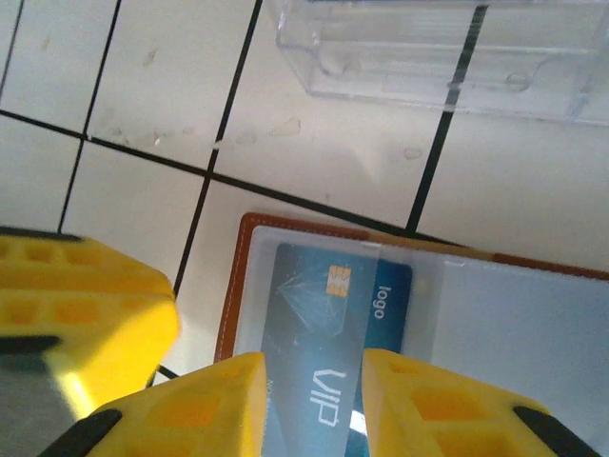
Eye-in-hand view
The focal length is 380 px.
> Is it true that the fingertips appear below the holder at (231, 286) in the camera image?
Yes.
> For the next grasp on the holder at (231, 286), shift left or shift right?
Left.
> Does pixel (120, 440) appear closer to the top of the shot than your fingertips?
No.
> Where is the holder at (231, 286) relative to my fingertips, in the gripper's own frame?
3.5 cm left, 2.5 cm down and 7.3 cm forward.
